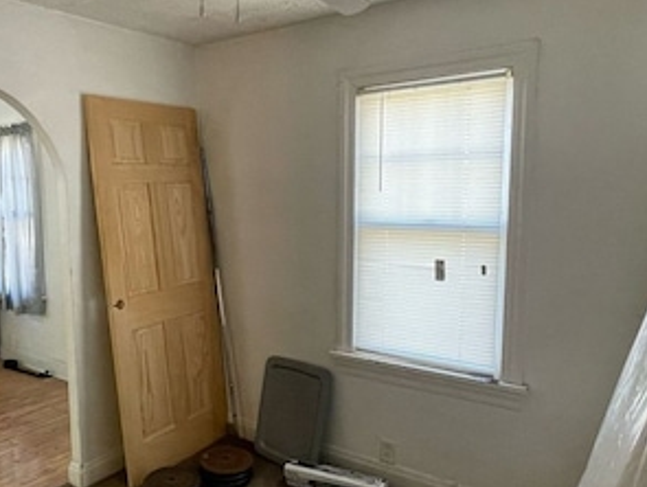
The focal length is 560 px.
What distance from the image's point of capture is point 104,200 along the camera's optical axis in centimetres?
280

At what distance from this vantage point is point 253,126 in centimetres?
325

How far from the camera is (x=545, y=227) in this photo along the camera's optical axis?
2.58 meters

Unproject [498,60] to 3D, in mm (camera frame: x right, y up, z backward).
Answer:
(713, 779, -2601)

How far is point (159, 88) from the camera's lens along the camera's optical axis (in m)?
3.21

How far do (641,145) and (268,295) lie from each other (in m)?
1.90

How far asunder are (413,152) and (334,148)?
0.41 metres

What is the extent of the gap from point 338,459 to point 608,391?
4.48ft

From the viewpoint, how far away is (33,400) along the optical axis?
4042mm

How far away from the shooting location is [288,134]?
3.14 metres

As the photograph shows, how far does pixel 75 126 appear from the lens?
273cm

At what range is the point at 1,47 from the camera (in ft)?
7.76

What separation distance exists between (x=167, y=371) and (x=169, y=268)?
0.59 meters

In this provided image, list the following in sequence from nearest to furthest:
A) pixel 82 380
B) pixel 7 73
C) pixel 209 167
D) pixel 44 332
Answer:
pixel 7 73 → pixel 82 380 → pixel 209 167 → pixel 44 332

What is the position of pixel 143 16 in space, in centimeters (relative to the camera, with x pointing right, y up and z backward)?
(-94, 116, -279)

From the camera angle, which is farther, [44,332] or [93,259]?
[44,332]

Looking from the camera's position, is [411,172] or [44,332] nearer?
[411,172]

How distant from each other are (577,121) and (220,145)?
1.86 metres

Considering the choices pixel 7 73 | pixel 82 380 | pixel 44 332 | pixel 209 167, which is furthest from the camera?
pixel 44 332

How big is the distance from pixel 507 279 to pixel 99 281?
6.68 ft

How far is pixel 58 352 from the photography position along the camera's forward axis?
4542 millimetres

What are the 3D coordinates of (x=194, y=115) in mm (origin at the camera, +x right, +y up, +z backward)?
(-821, 782, -3384)
